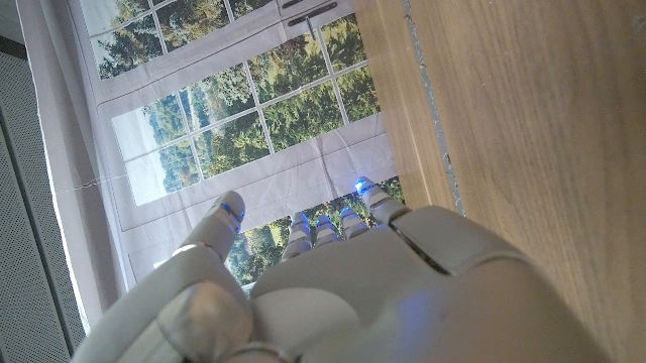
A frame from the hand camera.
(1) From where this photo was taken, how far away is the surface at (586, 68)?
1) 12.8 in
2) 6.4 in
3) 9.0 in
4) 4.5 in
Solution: 4
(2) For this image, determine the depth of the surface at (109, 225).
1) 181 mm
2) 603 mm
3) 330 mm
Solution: 2
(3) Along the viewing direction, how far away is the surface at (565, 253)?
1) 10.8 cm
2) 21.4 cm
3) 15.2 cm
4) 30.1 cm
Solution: 3
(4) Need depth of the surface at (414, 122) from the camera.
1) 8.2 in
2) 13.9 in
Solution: 2
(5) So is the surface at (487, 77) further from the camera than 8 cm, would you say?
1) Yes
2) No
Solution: 1
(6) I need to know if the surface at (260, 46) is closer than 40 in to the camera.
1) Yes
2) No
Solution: 1
